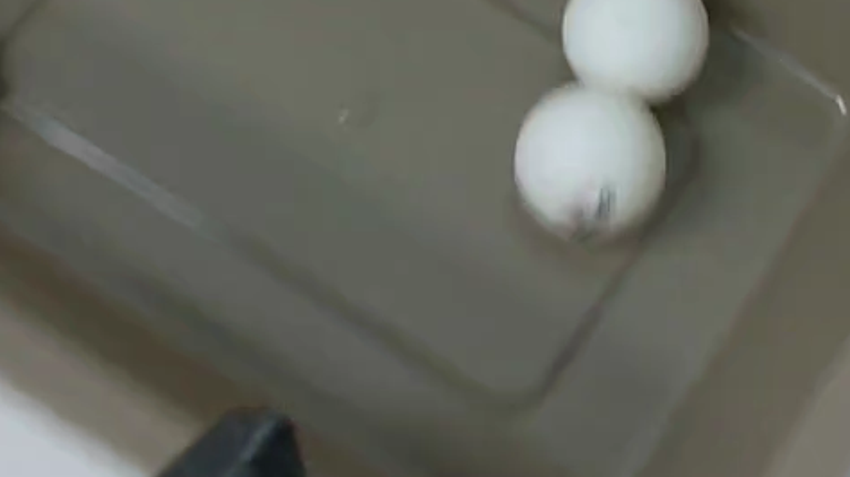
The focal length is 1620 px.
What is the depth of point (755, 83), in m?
0.47
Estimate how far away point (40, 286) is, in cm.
41.9
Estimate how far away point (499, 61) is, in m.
0.46
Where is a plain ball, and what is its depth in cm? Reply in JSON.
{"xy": [589, 147], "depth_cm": 42.6}
